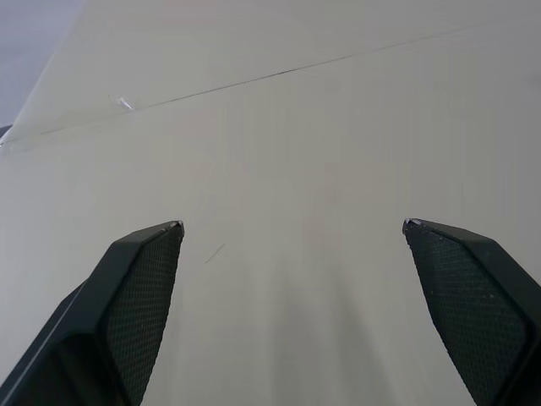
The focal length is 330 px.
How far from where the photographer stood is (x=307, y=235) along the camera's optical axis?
0.170 m

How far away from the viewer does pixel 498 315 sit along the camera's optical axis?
63 millimetres

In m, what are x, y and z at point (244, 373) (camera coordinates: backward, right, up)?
(-0.135, -0.011, -0.069)

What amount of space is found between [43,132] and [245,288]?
0.840 feet

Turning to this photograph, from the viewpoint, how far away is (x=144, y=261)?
0.241ft

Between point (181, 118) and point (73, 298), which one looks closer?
point (73, 298)

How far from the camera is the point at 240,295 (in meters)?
0.157

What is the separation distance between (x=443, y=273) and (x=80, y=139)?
285 millimetres

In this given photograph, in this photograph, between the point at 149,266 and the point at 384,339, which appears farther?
the point at 384,339

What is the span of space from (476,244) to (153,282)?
0.244 ft

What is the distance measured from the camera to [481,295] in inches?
2.65

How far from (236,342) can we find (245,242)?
0.051 metres

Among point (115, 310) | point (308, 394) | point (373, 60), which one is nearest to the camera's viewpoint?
point (115, 310)

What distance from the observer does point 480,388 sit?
6.7 centimetres

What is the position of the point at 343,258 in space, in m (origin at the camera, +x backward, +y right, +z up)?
(-0.157, 0.035, -0.026)

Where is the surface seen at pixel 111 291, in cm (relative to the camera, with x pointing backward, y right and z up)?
(-6.1, -3.0, -1.6)

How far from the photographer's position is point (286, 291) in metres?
0.155

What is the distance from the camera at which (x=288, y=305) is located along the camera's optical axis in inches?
5.93

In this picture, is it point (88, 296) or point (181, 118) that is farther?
point (181, 118)

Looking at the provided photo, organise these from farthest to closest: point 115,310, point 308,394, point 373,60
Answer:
point 373,60
point 308,394
point 115,310

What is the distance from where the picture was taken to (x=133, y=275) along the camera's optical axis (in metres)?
0.067

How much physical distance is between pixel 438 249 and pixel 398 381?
66 mm

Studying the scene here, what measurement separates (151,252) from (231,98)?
0.699 feet
